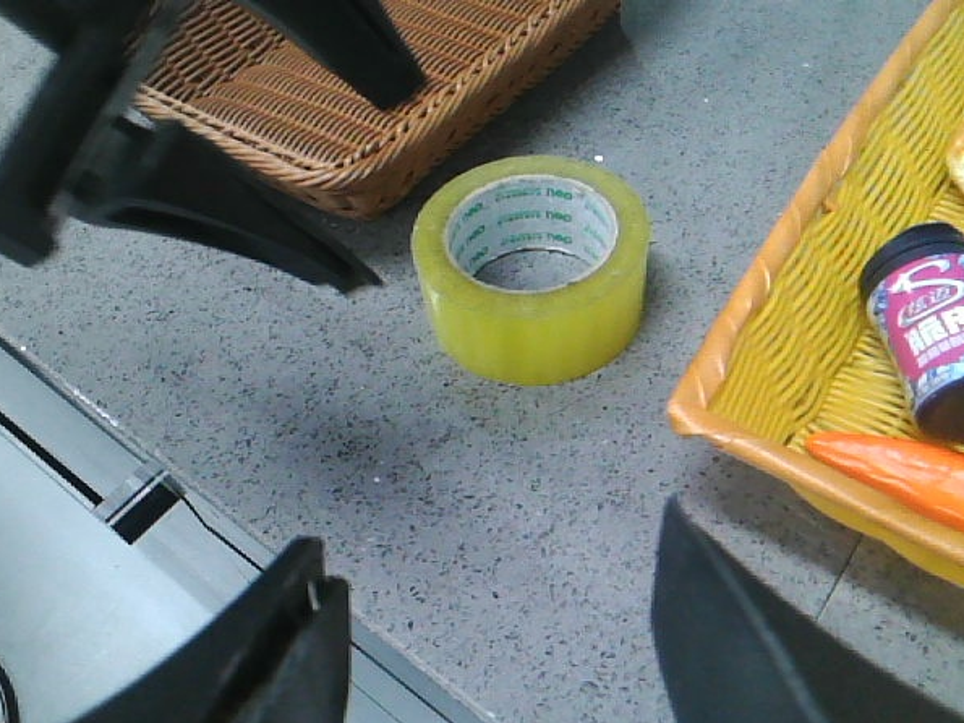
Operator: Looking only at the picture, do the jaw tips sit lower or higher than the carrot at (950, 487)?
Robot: Lower
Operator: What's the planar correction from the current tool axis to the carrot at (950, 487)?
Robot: Right 0.162m, then down 0.067m
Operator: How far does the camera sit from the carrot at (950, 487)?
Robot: 0.284m
